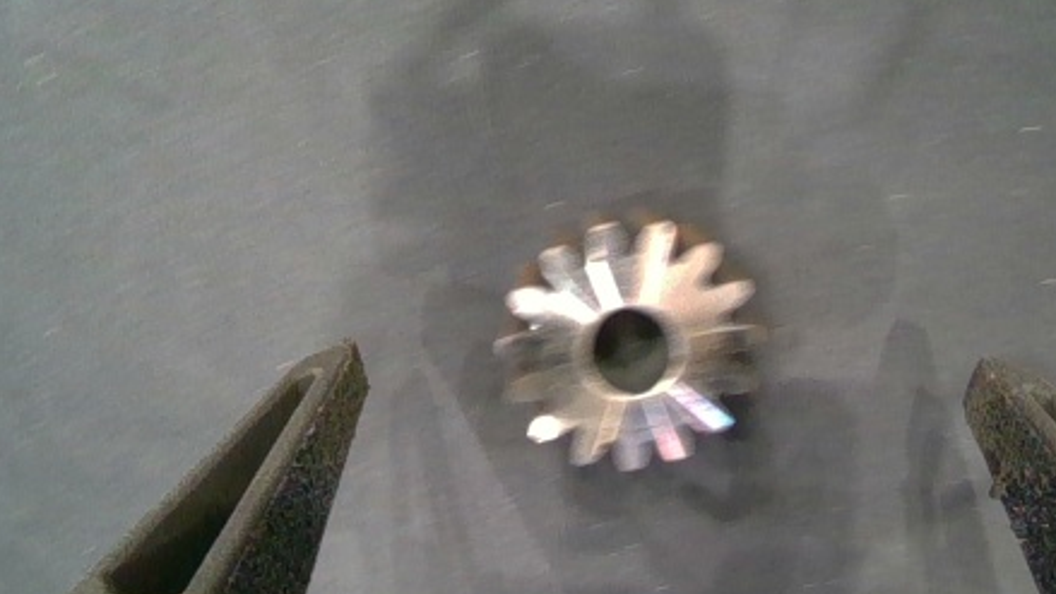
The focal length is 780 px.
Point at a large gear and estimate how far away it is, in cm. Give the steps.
Pixel: (626, 352)
Edge pixels: (510, 370), (733, 321)
Apparent size = √((733 − 510)² + (370 − 321)²) = 228 px
True size ≈ 3.7 cm
Depth = focal length × true size / apparent size = 780 × 3.7 / 228 = 12.7 cm
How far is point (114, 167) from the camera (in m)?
0.137
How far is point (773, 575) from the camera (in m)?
0.175
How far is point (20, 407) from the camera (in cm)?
15.0
